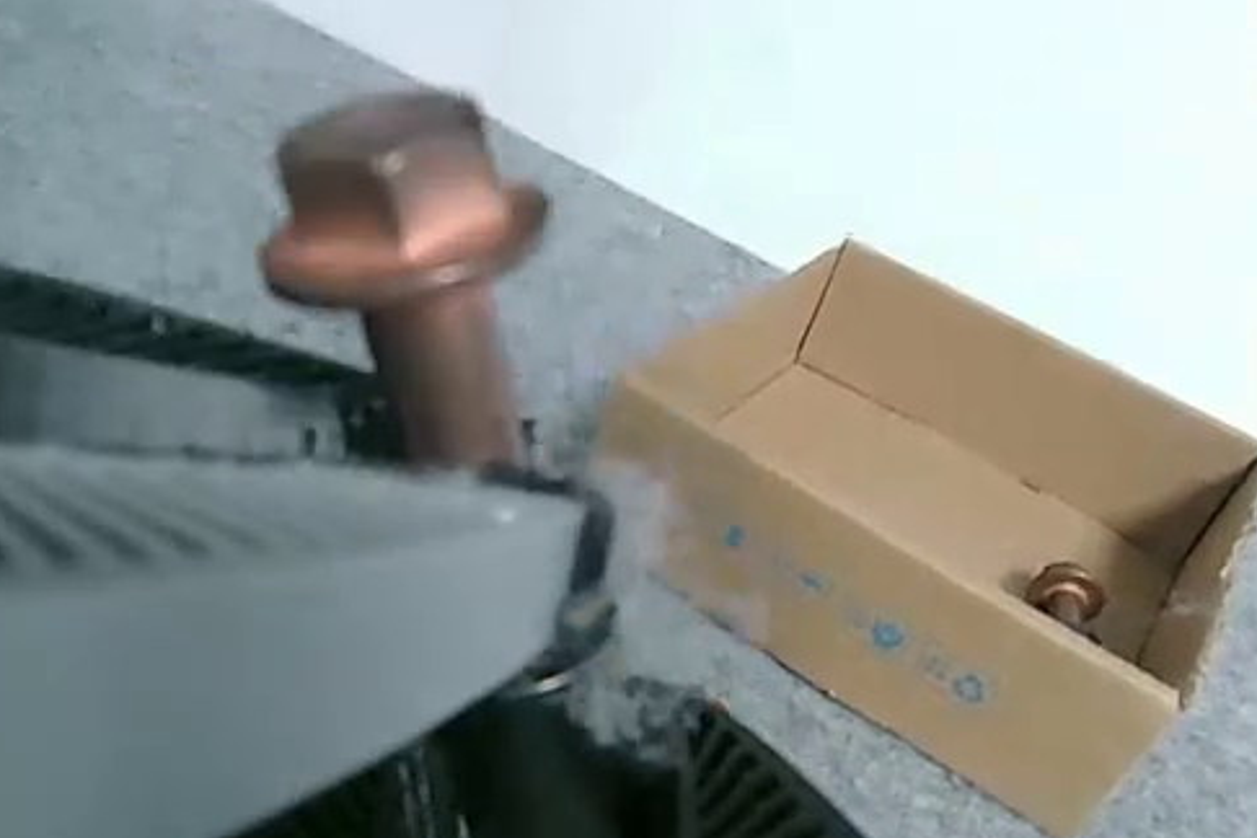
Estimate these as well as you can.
Q1. Exceeds 6.7 cm in width: the box @ (875, 451)?
A1. Yes

Q2. Nearer to camera: the copper bolt @ (404, 226), or the box @ (875, 451)?
A2. The copper bolt

Q3. Give the 3D distance separating the copper bolt @ (404, 226) and the box @ (875, 451). (Unit: centimeters)
A3. 33.4 cm

